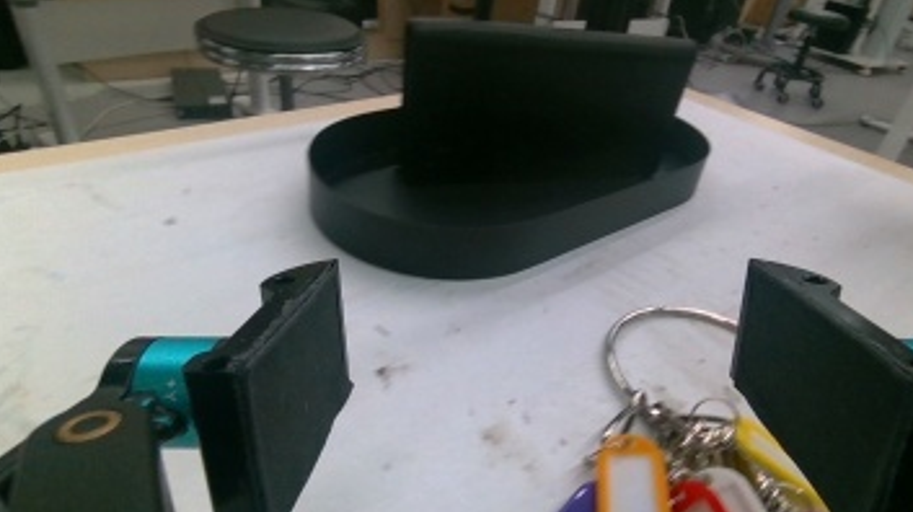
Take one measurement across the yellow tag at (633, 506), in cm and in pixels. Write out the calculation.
True span: about 2.1 cm
Edges: (598, 506), (668, 506)
Apparent span = 668 - 598 = 70 px
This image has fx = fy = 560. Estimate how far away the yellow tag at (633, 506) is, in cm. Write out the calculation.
Depth = focal length * true span / apparent span = 560 * 2.1 / 70 = 16.8 cm
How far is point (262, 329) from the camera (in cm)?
7.7
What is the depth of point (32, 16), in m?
1.321
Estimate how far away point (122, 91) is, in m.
2.064
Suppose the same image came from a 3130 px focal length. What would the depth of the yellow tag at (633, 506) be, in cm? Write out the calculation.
Depth = focal length * true span / apparent span = 3130 * 2.1 / 70 = 93.9 cm
